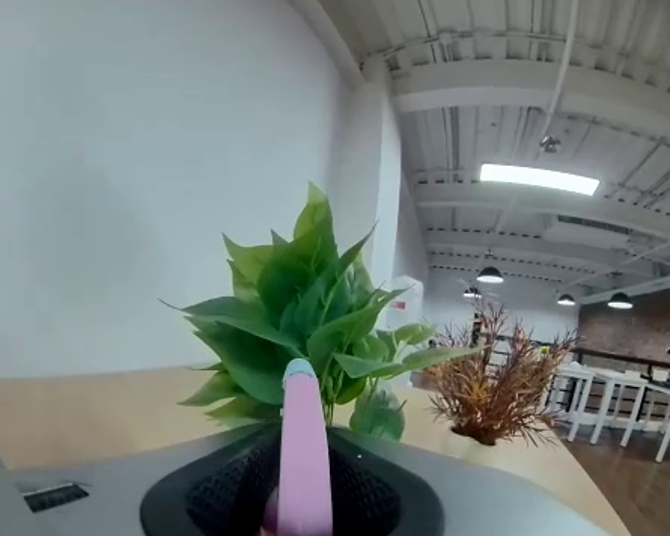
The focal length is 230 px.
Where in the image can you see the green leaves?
(304, 301)

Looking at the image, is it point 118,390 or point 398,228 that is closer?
point 118,390

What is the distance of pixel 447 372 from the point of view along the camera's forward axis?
0.888 ft

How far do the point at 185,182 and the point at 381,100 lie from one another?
1.305m

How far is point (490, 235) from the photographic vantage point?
362.4 centimetres

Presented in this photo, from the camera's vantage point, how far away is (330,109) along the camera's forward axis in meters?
1.194

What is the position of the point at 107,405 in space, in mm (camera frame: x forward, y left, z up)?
(243, 414, -239)

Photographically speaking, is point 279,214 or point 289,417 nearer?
point 289,417

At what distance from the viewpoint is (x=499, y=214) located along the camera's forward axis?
10.090ft

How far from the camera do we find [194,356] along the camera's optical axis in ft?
1.888

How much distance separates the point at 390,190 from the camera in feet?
4.585

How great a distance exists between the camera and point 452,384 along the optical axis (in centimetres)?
26.3

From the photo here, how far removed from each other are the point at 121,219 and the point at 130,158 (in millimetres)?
153

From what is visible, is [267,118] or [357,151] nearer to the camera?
[267,118]

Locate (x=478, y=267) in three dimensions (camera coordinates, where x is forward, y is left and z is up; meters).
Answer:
(3.938, -2.621, 0.079)

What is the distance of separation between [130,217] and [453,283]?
449.6 centimetres

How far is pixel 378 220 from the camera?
1.205 m

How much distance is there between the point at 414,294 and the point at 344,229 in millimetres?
784
